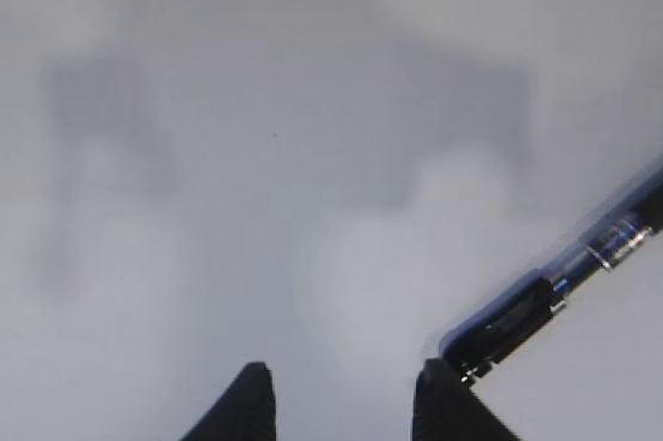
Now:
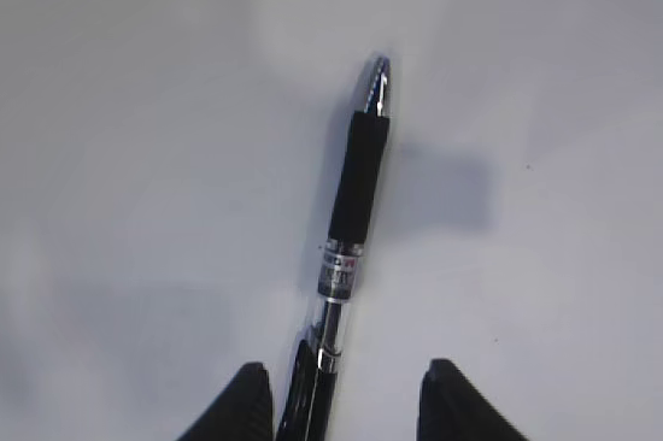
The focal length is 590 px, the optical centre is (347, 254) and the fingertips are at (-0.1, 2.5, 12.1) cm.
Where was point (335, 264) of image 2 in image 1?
[631, 239]
